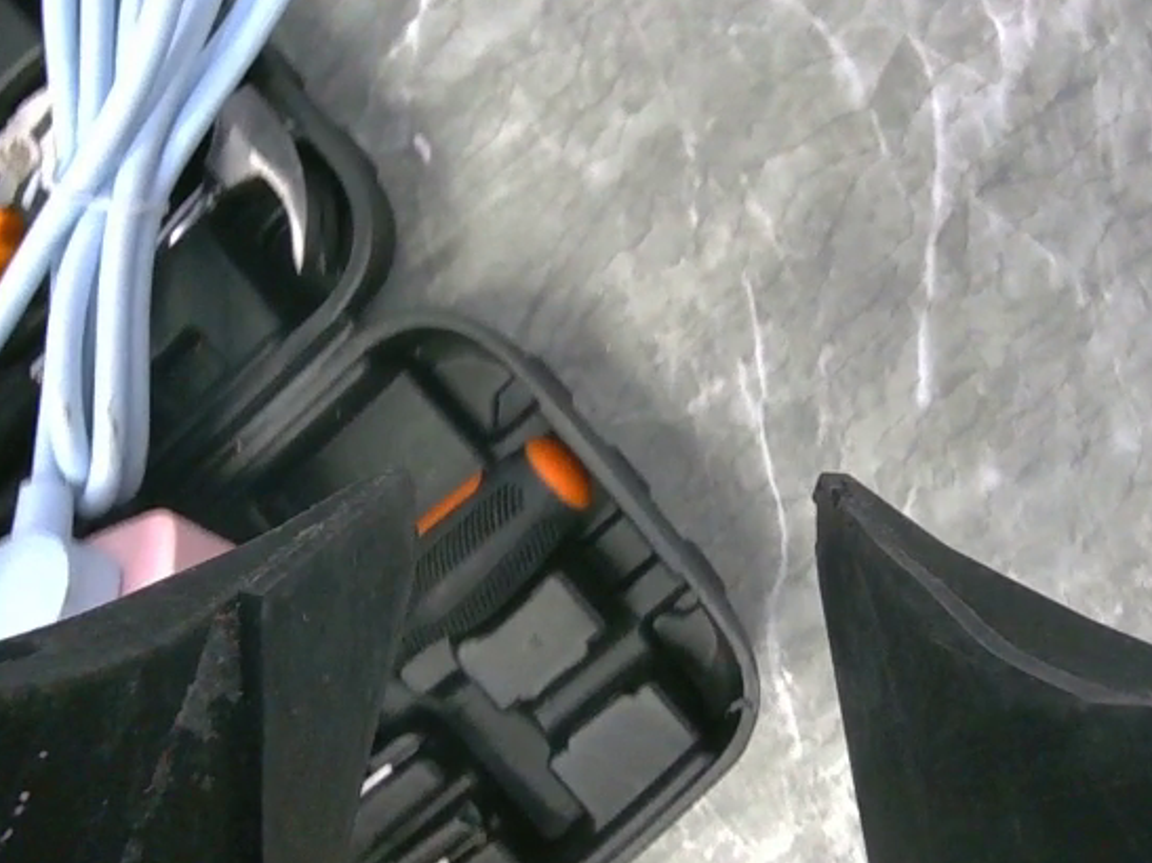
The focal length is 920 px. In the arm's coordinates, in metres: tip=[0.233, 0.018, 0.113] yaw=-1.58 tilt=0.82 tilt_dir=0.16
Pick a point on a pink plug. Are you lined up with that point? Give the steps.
Pink plug: pixel (154, 544)
Where the gripper would land if it went straight down: (693, 417)
Offset right in the image ~ -0.116 m
Offset up in the image ~ -0.024 m
Image right, in the arm's axes = (cos(yaw), sin(yaw)) = (cos(-1.58), sin(-1.58)) = (-0.009, -1.000)
Image up, in the arm's axes = (-sin(yaw), cos(yaw)) = (1.000, -0.009)
Move = offset right * image right + offset up * image up = -0.116 * (-0.009, -1.000) + (-0.024) * (1.000, -0.009) = (-0.023, 0.116) m
Goal = tip + move = (0.233, 0.018) + (-0.023, 0.116) = (0.210, 0.134) m
Length of the move = sqrt((-0.023)**2 + 0.116**2) = 0.118 m
Lined up (within 0.02 m)? 0.118 >= 0.02, so no
